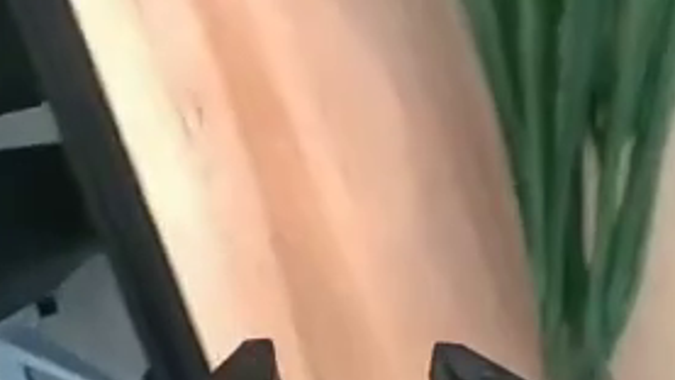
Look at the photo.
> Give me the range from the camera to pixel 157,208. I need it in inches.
7.8 inches
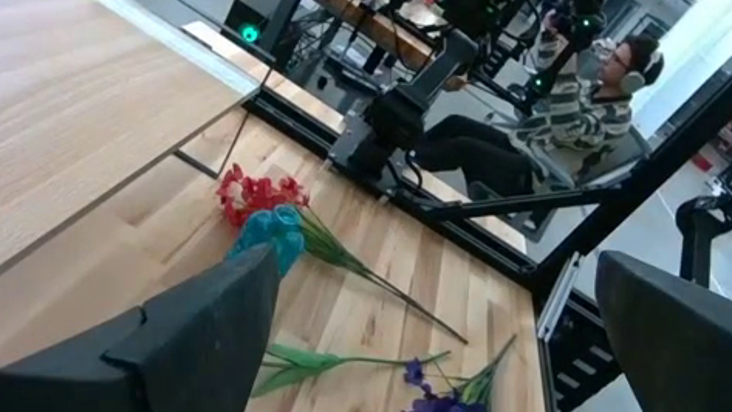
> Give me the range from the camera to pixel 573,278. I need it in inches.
31.4 inches
